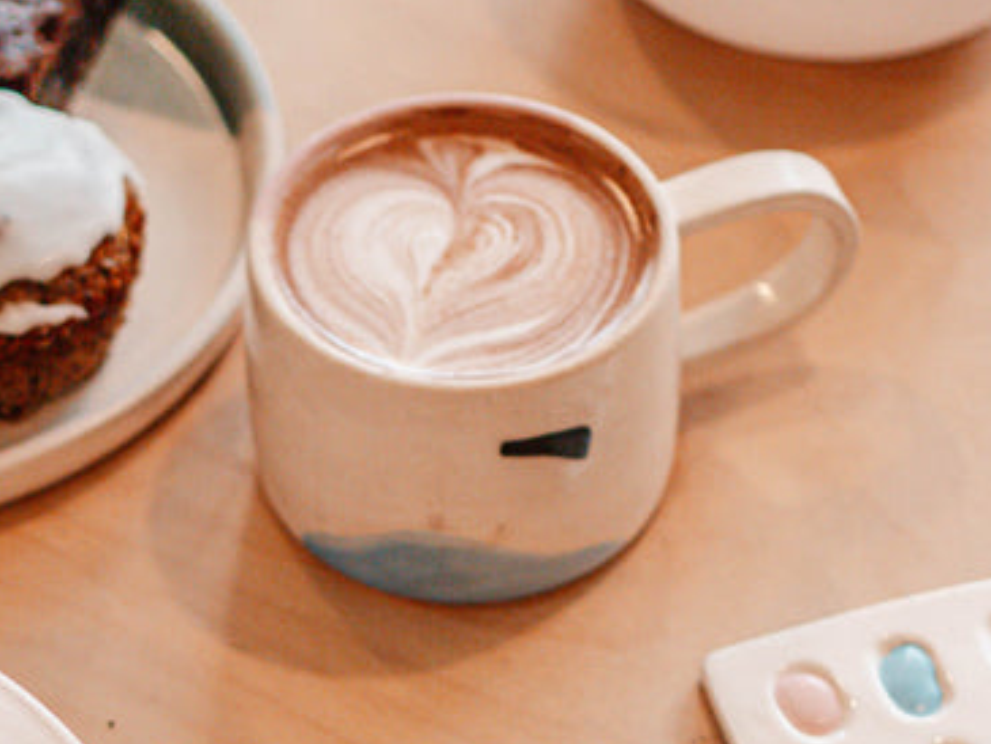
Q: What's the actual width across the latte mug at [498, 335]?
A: Maybe 107 millimeters.
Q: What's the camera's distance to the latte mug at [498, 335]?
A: That's 646 millimeters.
